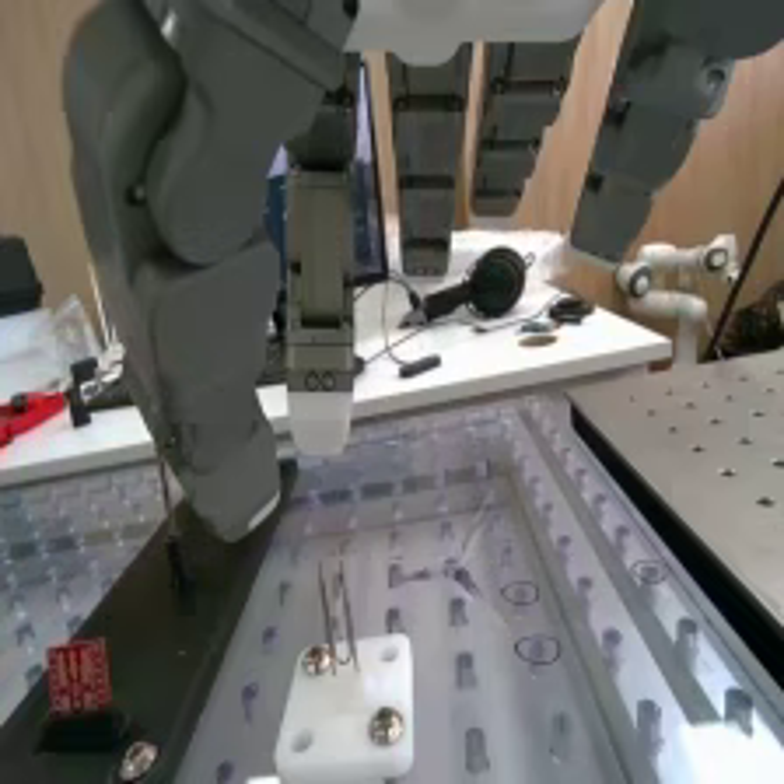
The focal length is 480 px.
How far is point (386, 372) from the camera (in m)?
0.738
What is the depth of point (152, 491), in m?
0.330
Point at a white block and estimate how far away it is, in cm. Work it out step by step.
Location: (358, 708)
Edges: (285, 708), (411, 708)
Span in pixels = 411 - 285 = 126 px
Physical span ≈ 3.9 cm
Distance = focal length · physical span / span in pixels = 480 · 3.9 / 126 = 14.9 cm
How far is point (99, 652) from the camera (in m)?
0.152
